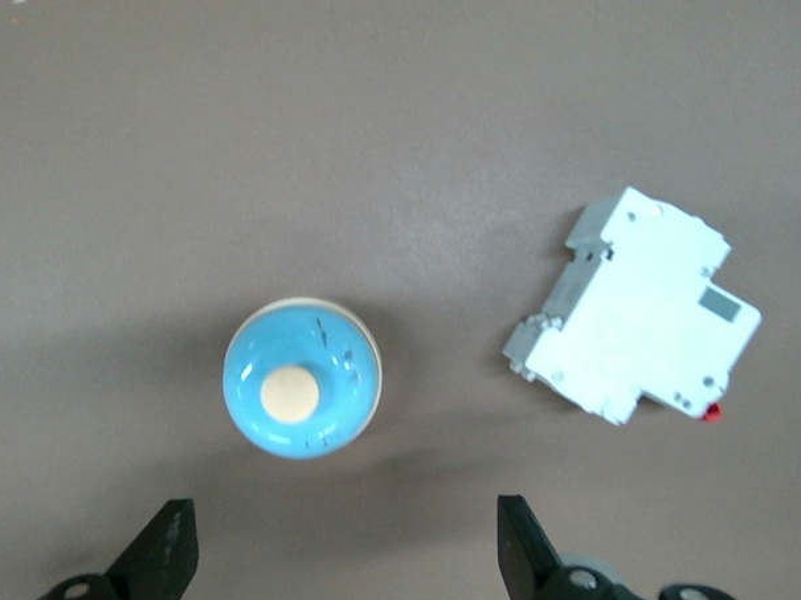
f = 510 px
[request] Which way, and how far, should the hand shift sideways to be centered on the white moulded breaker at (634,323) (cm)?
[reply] right: 10.1 cm
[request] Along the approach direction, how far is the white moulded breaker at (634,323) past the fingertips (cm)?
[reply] 2.2 cm
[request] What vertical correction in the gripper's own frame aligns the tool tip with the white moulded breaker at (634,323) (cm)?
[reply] up: 5.6 cm
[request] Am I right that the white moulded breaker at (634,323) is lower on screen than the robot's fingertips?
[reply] no
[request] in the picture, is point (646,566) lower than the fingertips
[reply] yes
